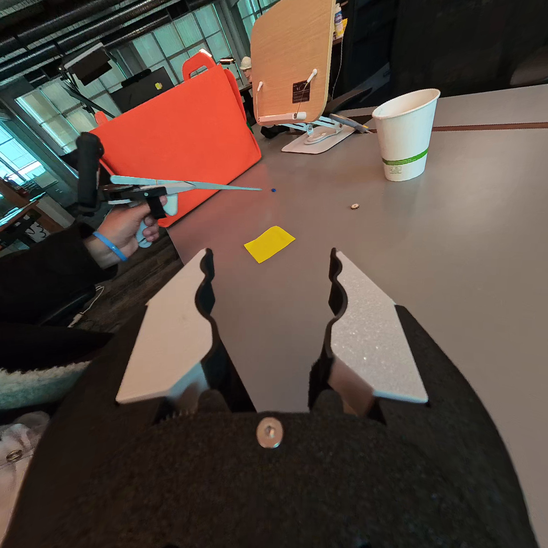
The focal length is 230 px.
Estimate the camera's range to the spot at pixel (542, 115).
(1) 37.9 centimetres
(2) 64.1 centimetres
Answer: 1
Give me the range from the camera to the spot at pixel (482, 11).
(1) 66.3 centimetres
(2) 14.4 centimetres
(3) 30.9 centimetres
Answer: 1
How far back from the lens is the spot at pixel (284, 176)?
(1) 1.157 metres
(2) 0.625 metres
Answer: 2
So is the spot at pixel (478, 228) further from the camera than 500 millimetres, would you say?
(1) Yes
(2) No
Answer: 2
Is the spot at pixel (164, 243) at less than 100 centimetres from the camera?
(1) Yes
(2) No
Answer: 2
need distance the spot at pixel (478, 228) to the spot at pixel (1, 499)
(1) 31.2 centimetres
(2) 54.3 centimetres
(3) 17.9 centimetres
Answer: 2
